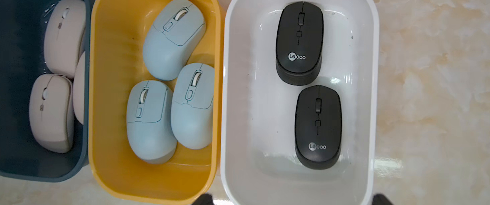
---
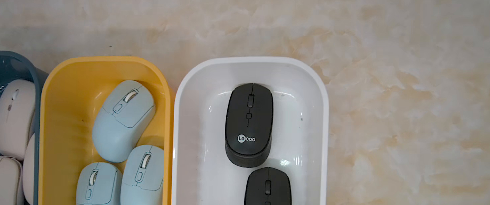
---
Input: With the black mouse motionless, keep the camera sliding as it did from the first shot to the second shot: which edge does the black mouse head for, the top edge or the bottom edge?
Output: the bottom edge
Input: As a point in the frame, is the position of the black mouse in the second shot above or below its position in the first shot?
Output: below
